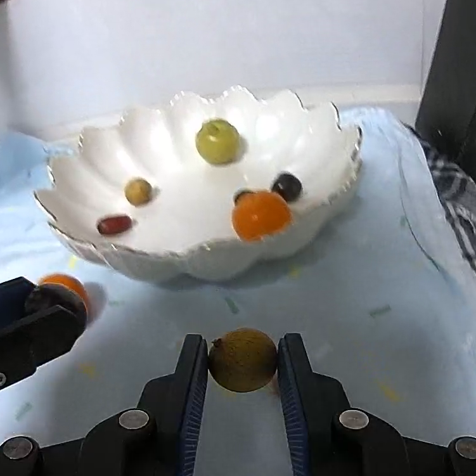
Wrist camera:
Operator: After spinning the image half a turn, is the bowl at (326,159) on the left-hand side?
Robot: yes
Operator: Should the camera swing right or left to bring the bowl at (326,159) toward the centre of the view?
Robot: right
